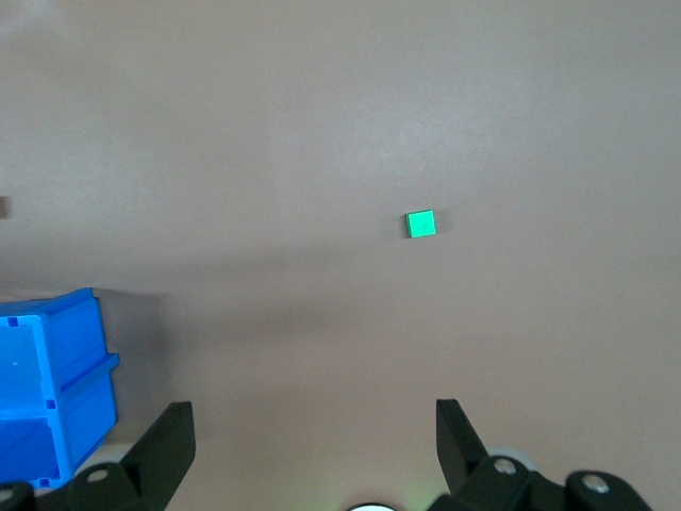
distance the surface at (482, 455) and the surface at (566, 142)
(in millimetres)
620
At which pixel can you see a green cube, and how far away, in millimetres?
(422, 224), 605 mm
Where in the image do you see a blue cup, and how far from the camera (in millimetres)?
blue cup not visible
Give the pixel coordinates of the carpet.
not in frame
